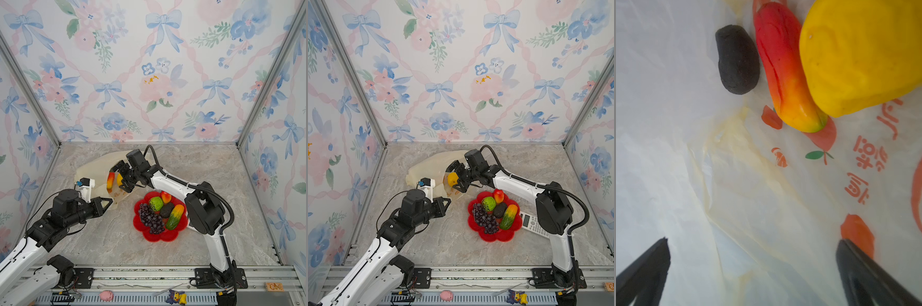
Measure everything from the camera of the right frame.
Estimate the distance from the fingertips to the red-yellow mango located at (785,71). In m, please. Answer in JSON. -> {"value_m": 0.142}
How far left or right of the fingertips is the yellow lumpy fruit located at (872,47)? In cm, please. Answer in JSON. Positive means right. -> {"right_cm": 6.2}
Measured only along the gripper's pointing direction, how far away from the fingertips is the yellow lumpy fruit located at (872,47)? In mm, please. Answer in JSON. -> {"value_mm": 39}
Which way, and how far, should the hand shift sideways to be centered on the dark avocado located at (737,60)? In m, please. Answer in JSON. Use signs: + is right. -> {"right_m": -0.018}
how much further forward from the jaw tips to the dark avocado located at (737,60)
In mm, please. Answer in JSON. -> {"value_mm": 186}
